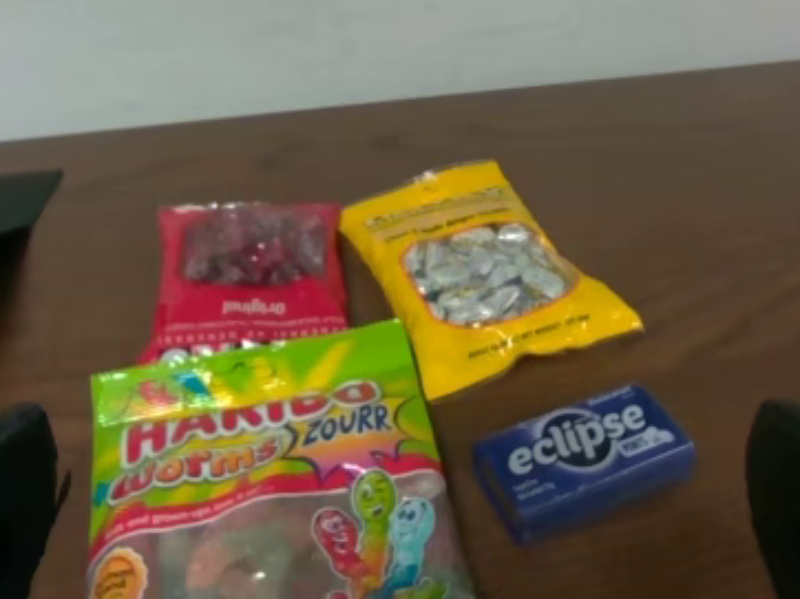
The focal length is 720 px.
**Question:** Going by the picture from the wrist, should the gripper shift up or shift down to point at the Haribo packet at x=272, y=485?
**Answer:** That's a move down.

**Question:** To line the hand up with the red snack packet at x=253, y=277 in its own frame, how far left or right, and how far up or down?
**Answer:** It's 7.3 centimetres left and 12.0 centimetres down in the gripper's frame.

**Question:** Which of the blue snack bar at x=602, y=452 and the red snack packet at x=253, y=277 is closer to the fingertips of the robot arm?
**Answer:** The blue snack bar.

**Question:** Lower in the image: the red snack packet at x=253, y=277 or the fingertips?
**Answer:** The fingertips are lower in the image.

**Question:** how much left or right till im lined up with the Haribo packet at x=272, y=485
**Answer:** Probably 4.5 centimetres left.

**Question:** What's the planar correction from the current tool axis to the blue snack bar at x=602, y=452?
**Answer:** To center the blue snack bar at x=602, y=452 on the tool axis, the gripper moves 7.9 centimetres right and 13.0 centimetres down.

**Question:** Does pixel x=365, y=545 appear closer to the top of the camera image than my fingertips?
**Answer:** No.

